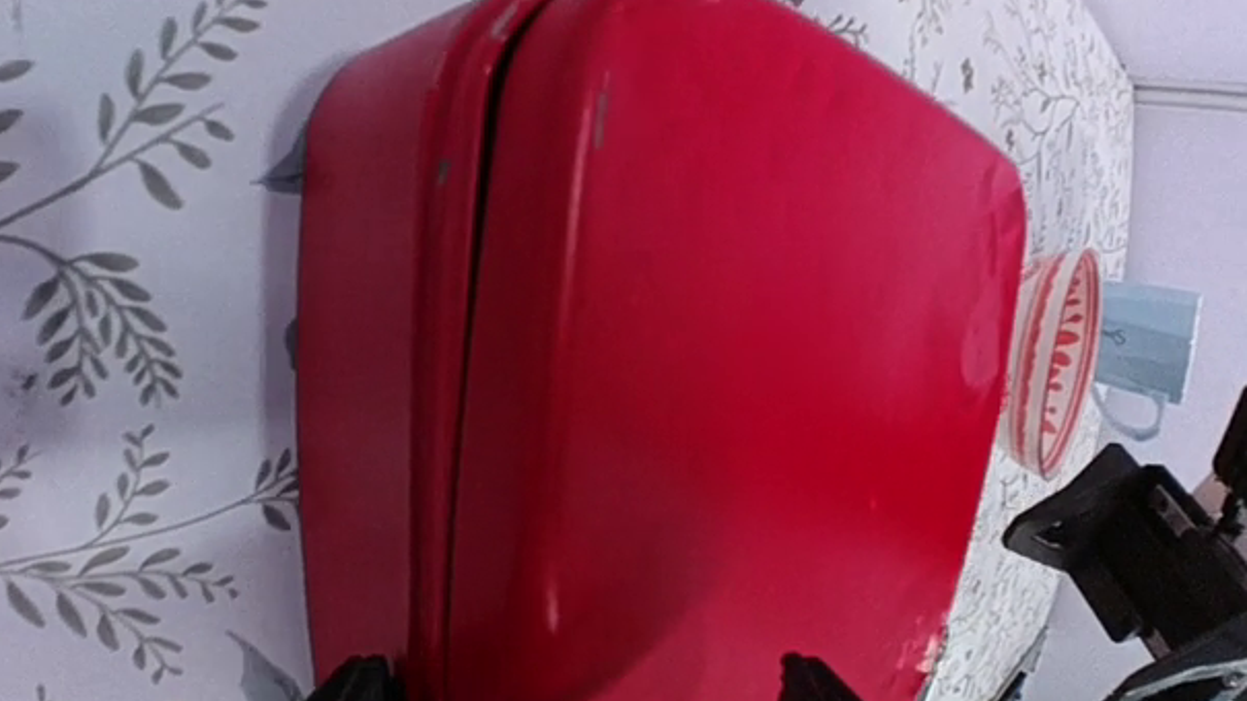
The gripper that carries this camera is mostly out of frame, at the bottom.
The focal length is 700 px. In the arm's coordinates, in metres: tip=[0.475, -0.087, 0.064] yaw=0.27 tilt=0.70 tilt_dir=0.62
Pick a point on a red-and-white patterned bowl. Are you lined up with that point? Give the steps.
Red-and-white patterned bowl: pixel (1056, 326)
Going straight down, the gripper lands at: (583, 694)
Gap right in the picture ≈ 0.264 m
Gap up in the picture ≈ 0.020 m
Picture right, in the arm's axes = (cos(yaw), sin(yaw)) = (cos(0.27), sin(0.27)) = (0.964, 0.267)
Picture up, in the arm's axes = (-sin(yaw), cos(yaw)) = (-0.267, 0.964)
Move = gap right × picture right + gap up × picture up = 0.264 × (0.964, 0.267) + 0.020 × (-0.267, 0.964) = (0.249, 0.090) m
Goal = tip + move = (0.475, -0.087) + (0.249, 0.090) = (0.724, 0.003) m
Distance to move = √(0.249² + 0.090²) = 0.265 m
Lined up (within 0.02 m)? 0.265 ≥ 0.02, so no
